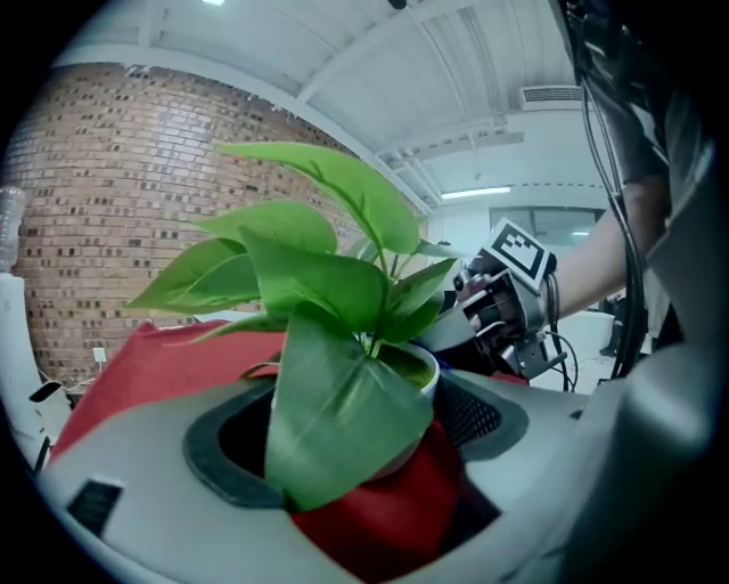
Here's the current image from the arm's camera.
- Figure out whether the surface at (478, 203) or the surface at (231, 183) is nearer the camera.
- Closer: the surface at (231, 183)
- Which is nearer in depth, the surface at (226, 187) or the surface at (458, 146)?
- Should be the surface at (226, 187).
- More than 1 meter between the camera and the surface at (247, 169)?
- Yep.
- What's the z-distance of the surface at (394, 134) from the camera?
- It's 2.39 meters away.
